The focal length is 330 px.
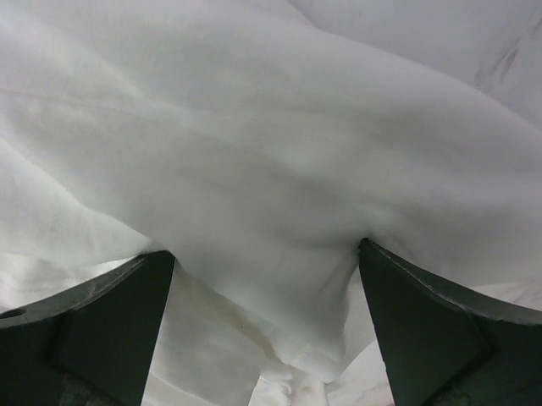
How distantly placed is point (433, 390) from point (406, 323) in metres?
0.020

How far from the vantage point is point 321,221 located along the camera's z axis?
0.148 meters

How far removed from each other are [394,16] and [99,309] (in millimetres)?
123

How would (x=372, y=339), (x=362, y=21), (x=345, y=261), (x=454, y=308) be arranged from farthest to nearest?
(x=372, y=339) → (x=345, y=261) → (x=362, y=21) → (x=454, y=308)

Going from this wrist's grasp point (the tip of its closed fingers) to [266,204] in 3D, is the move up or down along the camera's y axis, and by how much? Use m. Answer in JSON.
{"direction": "up", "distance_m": 0.021}

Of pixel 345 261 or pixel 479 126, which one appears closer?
pixel 479 126

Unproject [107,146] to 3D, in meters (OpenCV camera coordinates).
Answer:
(-0.067, -0.024, 0.137)

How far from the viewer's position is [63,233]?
0.507 ft

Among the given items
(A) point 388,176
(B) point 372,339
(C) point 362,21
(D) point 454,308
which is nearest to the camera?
(D) point 454,308

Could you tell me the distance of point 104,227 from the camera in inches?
6.02

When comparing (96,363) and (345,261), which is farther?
(345,261)

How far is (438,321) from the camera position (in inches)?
3.18

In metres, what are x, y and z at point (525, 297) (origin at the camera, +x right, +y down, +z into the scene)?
(0.130, 0.048, 0.167)

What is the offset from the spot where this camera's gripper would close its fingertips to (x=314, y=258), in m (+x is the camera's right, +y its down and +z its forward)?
(0.023, 0.005, 0.008)

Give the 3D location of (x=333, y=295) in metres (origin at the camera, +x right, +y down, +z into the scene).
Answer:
(0.032, 0.046, 0.167)

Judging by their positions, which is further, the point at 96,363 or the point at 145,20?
the point at 145,20

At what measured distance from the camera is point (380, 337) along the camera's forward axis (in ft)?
0.405

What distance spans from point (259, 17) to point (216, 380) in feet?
0.604

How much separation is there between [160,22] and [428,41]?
0.092m

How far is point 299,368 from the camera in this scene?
0.651 ft

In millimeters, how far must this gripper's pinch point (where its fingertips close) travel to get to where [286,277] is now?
19

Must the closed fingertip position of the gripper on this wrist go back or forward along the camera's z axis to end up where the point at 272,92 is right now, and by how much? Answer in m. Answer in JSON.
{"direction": "back", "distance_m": 0.026}

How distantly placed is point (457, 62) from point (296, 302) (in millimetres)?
121

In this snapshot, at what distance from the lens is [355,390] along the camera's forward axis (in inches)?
8.28

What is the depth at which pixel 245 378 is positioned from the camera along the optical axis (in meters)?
0.192

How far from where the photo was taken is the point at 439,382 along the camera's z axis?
0.081 m

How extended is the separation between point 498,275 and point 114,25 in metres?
0.193
